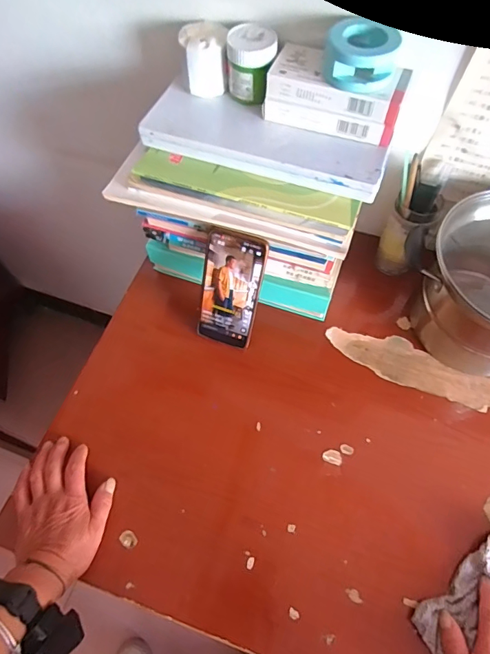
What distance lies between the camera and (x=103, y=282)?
117.6 centimetres

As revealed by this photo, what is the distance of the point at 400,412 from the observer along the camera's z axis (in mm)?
560

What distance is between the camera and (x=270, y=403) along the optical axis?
1.850ft

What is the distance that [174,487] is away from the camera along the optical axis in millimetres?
520

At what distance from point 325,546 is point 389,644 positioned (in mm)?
109

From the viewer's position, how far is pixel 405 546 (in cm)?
48.7

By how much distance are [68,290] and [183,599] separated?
3.141ft

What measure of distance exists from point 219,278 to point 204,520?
0.296 metres

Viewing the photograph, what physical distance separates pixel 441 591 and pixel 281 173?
489mm

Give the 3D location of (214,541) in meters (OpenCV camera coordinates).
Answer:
(-0.036, 0.249, 0.490)

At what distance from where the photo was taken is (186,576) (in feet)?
1.555

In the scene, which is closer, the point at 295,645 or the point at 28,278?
the point at 295,645

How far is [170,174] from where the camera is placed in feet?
1.602

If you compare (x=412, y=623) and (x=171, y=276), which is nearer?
(x=412, y=623)

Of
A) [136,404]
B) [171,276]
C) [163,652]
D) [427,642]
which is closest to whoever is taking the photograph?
[427,642]

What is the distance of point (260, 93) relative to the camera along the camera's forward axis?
493 millimetres

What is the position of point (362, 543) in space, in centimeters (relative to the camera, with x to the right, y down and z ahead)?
(13.5, 25.0, 48.8)

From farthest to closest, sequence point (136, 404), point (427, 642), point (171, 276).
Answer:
1. point (171, 276)
2. point (136, 404)
3. point (427, 642)

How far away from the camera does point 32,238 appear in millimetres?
1067

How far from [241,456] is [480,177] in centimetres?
47.1

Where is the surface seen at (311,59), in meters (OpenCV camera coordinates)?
(0.073, -0.293, 0.463)

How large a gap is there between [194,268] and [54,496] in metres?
0.352

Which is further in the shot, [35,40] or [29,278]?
[29,278]
